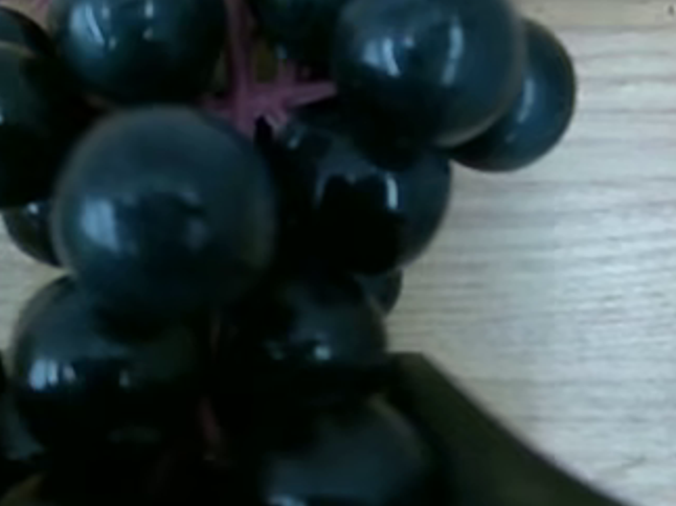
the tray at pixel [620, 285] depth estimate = 0.136 m
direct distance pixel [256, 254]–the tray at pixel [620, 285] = 0.077 m
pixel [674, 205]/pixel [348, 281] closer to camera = Pixel [348, 281]
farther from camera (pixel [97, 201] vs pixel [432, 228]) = Pixel [432, 228]
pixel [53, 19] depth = 0.093 m
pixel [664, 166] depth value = 0.135 m
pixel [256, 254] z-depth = 0.080 m
